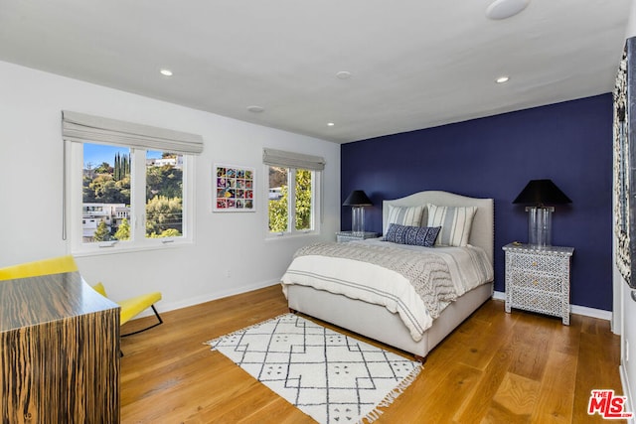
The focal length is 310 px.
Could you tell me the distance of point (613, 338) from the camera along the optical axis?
2.75 metres

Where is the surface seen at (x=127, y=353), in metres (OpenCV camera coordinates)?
(-1.57, 1.17, 2.53)

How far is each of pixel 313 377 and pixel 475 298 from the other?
211 cm

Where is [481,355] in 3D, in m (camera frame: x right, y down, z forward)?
(1.32, 1.16, 2.47)

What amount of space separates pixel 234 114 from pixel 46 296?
10.3 feet

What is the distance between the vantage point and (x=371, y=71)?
2.65m

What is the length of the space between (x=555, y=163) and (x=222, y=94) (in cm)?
379

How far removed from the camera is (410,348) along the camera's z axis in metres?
2.43

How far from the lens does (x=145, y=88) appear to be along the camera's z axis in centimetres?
305

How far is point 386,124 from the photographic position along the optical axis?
439 cm

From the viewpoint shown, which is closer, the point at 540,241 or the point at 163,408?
the point at 163,408

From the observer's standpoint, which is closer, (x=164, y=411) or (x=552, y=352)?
(x=164, y=411)

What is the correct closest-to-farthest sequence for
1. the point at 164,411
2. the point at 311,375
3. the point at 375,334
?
the point at 164,411, the point at 311,375, the point at 375,334

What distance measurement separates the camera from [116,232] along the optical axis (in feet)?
10.5

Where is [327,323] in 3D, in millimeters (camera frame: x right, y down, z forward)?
(98, 1152, 3168)

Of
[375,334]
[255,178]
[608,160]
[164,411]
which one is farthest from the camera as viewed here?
[255,178]

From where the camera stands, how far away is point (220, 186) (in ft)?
13.0

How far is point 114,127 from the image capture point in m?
3.02

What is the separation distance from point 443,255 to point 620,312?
1413 millimetres

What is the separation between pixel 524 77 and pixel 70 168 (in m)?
4.27

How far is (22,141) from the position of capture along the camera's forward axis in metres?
2.61

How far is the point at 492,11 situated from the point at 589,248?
2.89m
